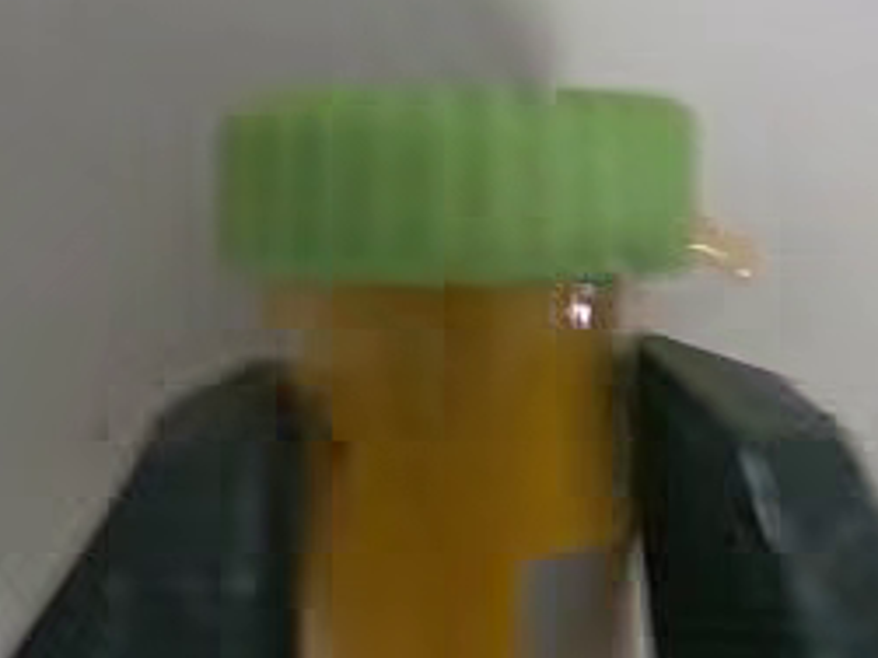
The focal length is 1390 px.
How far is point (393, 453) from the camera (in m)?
0.097
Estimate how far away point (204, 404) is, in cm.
9.5
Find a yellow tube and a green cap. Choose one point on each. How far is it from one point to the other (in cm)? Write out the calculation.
Yellow tube: at (459, 404), depth ≈ 9.6 cm
Green cap: at (351, 183), depth ≈ 9.3 cm
Gap across the image ≈ 1.7 cm
Depth gap = 9.6 − 9.3 = 0.3 cm
Straight-line distance = √(gap across the image² + depth gap²) = √(1.7² + 0.3²) = 1.7 cm
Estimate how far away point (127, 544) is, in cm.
7.9
